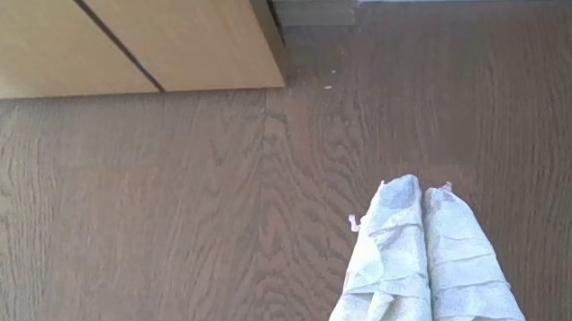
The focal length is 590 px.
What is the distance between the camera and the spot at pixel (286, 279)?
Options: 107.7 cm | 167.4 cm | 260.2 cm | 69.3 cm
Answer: 69.3 cm
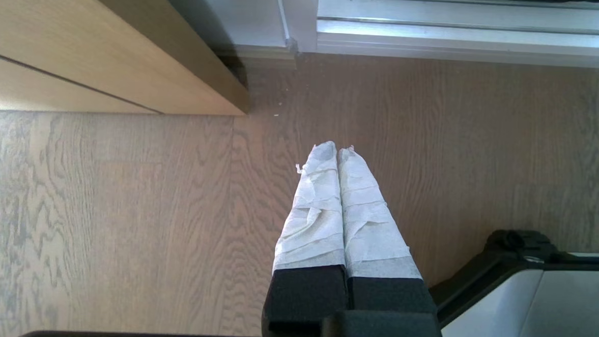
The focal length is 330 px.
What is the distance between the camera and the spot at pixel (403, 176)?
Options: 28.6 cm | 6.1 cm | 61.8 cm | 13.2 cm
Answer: 61.8 cm
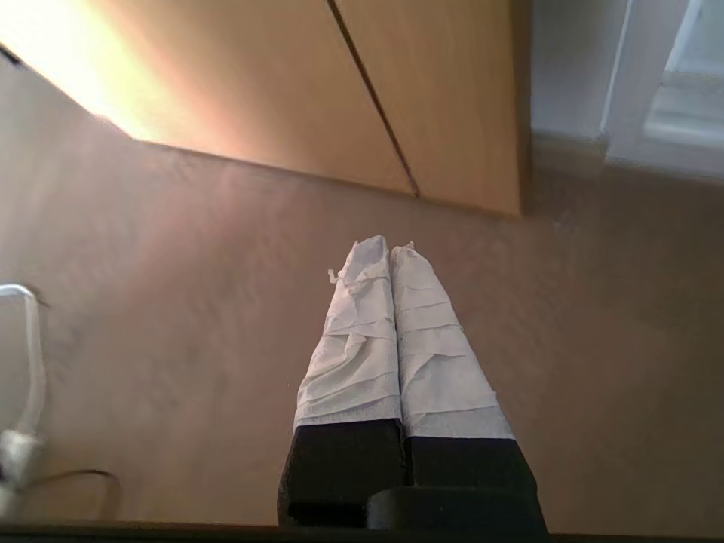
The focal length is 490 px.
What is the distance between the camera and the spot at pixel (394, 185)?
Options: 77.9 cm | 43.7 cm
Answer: 77.9 cm
